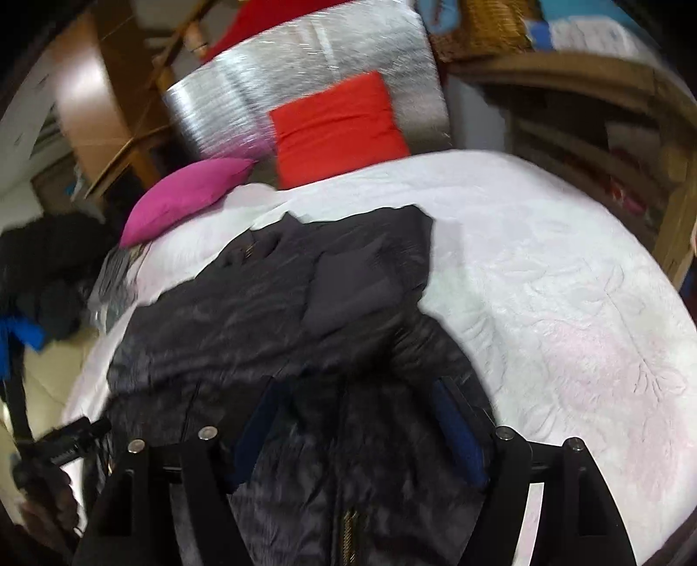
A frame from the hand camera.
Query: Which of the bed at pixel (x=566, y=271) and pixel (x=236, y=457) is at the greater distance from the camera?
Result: the bed at pixel (x=566, y=271)
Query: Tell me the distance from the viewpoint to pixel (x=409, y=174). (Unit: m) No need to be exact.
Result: 0.50 m
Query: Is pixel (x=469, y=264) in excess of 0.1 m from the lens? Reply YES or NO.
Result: YES
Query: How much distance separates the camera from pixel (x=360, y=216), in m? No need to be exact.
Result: 0.35 m
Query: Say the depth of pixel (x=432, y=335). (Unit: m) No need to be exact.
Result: 0.19 m
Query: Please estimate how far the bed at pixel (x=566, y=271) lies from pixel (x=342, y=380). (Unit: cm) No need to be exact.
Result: 26 cm
